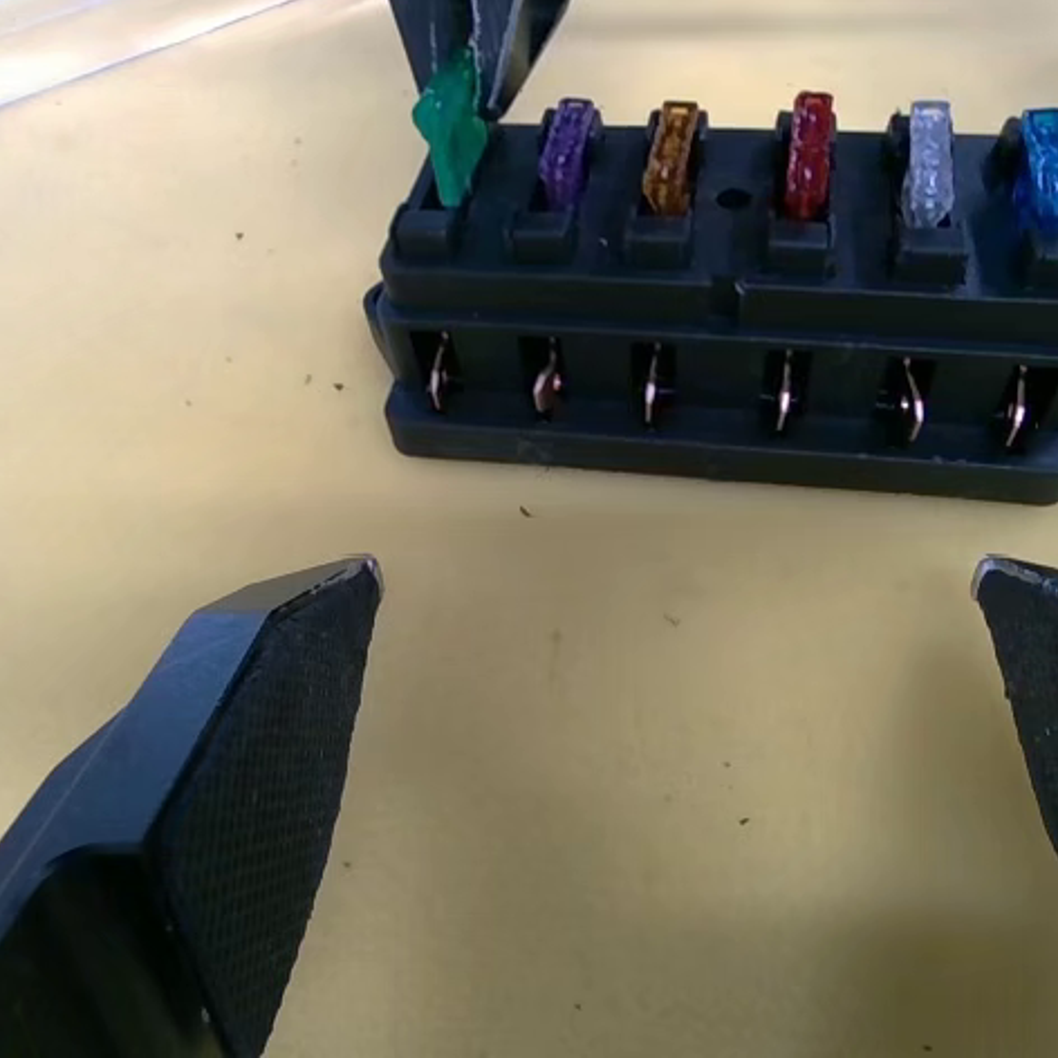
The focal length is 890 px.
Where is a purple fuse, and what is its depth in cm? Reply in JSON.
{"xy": [574, 122], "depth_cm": 12.0}
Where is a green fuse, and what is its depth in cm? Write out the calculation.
Pixel: (444, 115)
Edge pixels: (440, 67), (463, 195)
Size in the image = sqrt((463 - 440)^2 + (195 - 67)^2) = 130 px
Real size ≈ 1.6 cm
Depth = focal length * real size / size in the image = 890 * 1.6 / 130 = 11.0 cm
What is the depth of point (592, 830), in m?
0.10
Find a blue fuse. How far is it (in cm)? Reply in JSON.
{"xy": [1047, 193], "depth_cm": 10.4}
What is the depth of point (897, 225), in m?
0.11
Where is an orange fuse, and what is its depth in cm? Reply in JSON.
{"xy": [669, 162], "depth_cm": 11.4}
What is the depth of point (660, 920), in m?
0.09
